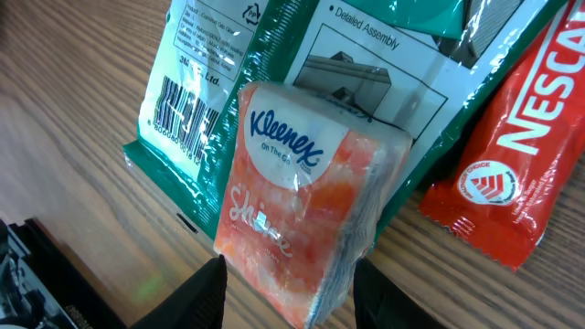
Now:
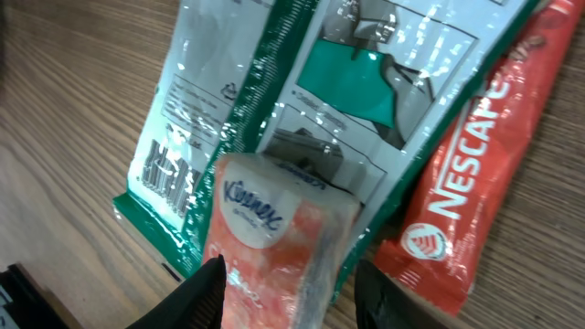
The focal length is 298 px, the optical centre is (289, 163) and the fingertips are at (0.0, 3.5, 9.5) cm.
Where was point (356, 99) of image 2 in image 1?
[413, 7]
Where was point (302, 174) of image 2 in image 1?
[342, 105]
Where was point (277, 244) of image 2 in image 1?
[315, 182]
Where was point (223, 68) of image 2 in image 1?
out of view
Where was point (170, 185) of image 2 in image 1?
[184, 129]
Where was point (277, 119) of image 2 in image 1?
[309, 43]
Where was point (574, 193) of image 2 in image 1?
out of view
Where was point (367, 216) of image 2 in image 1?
[417, 153]
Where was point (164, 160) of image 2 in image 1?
[178, 99]
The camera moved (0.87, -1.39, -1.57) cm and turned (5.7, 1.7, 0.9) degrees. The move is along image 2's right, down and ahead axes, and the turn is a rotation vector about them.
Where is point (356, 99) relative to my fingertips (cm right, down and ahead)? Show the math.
Same point in image 1: (413, 7)
Lens distortion: small
Corrected for the turn = (413, 7) rotated by (-5.7, -1.7, -0.9) degrees = (395, 43)
Parallax in y = 43 − 99 = -56 px
Pixels from centre = 43 − 163 = -120 px
Depth = (focal length × move down − pixels from centre × move ahead) / parallax = (298 × (-1.39) − (-120) × (-1.57)) / (-56) = (-414.22 − 188.4) / (-56) = -602.62 / (-56) = 10.8 cm
Right of the camera = (x − centre x) × depth / focal length = (356 − 289) × 10.8 / 298 = 2.4 cm
Down from the camera = (y − centre y) × depth / focal length = (99 − 163) × 10.8 / 298 = -2.3 cm
Offset = (right, down, depth) − fingertips = (2.4, -2.3, 10.8) − (0.0, 3.5, 9.5) = (2.4, -5.8, 1.3) cm
Between the fingers? no
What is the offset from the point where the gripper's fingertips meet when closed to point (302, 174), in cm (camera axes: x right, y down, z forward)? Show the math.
Same point in image 1: (342, 105)
Lens distortion: small
Corrected for the turn = (342, 105) rotated by (-5.7, -1.7, -0.9) degrees = (332, 135)
Parallax in y = 135 − 174 = -39 px
Pixels from centre = 135 − 163 = -28 px
Depth = (focal length × move down − pixels from centre × move ahead) / parallax = (298 × (-1.39) − (-28) × (-1.57)) / (-39) = (-414.22 − 43.96) / (-39) = -458.18 / (-39) = 11.7 cm
Right of the camera = (x − centre x) × depth / focal length = (302 − 289) × 11.7 / 298 = 0.5 cm
Down from the camera = (y − centre y) × depth / focal length = (174 − 163) × 11.7 / 298 = 0.4 cm
Offset = (right, down, depth) − fingertips = (0.5, 0.4, 11.7) − (0.0, 3.5, 9.5) = (0.5, -3.1, 2.2) cm
Between the fingers? no
